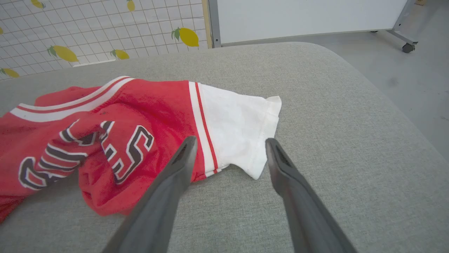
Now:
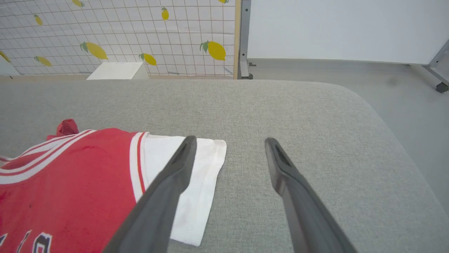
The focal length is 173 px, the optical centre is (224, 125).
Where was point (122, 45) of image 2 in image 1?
[92, 43]
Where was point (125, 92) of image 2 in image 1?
[96, 70]
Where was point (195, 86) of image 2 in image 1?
[168, 56]
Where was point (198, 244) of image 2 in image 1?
hidden
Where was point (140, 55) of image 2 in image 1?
[112, 52]
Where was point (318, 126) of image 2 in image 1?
[289, 71]
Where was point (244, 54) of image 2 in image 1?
[217, 40]
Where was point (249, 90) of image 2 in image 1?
[221, 52]
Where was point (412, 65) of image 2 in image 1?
[378, 31]
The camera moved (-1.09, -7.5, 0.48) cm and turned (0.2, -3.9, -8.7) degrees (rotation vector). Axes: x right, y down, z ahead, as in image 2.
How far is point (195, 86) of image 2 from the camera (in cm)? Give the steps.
Same point in image 1: (168, 56)
Lens distortion: small
With the camera's turn undone = (168, 56) rotated by (-0.2, 3.9, 8.7) degrees = (192, 51)
Disparity in y = 51 - 86 = -35 px
Pixels from centre = 51 - 125 = -74 px
Depth = (focal length * move down - pixels from centre * move ahead) / disparity = (173 * (-7.5) - (-74) * 0.48) / (-35) = (-1297.5 - (-35.52)) / (-35) = -1261.98 / (-35) = 36.1 cm
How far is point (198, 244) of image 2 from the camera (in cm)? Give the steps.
Same point in image 1: hidden, so can't triangulate
Estimated depth ~ 17.3 cm
